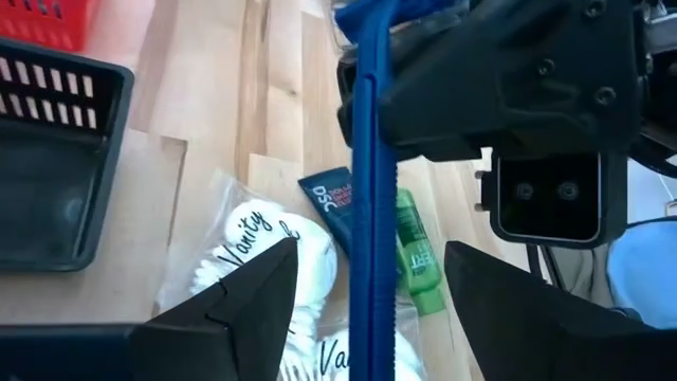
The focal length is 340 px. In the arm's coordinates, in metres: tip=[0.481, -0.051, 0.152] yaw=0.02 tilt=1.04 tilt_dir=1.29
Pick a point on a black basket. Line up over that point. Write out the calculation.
Black basket: at (65, 90)
Going straight down, the gripper lands at: (263, 339)
Error right in the picture ≈ -0.137 m
Error up in the picture ≈ 0.106 m
Picture right, in the arm's axes = (cos(yaw), sin(yaw)) = (cos(0.02), sin(0.02)) = (1.000, 0.020)
Picture up, in the arm's axes = (-sin(yaw), cos(yaw)) = (-0.020, 1.000)
Move = error right · picture right + error up · picture up = -0.137 · (1.000, 0.020) + 0.106 · (-0.020, 1.000) = (-0.139, 0.103) m
Goal = tip + move = (0.481, -0.051) + (-0.139, 0.103) = (0.342, 0.052) m
Distance to move = √((-0.139)² + 0.103²) = 0.173 m
Lined up to begin with (within 0.02 m)? 0.173 ≥ 0.02, so no
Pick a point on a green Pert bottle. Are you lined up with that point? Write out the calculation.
Green Pert bottle: at (419, 268)
Going straight down, the gripper lands at: (263, 339)
Error right in the picture ≈ 0.102 m
Error up in the picture ≈ 0.054 m
Picture right, in the arm's axes = (cos(yaw), sin(yaw)) = (cos(0.02), sin(0.02)) = (1.000, 0.020)
Picture up, in the arm's axes = (-sin(yaw), cos(yaw)) = (-0.020, 1.000)
Move = error right · picture right + error up · picture up = 0.102 · (1.000, 0.020) + 0.054 · (-0.020, 1.000) = (0.101, 0.056) m
Goal = tip + move = (0.481, -0.051) + (0.101, 0.056) = (0.582, 0.005) m
Distance to move = √(0.101² + 0.056²) = 0.115 m
Lined up (within 0.02 m)? 0.115 ≥ 0.02, so no
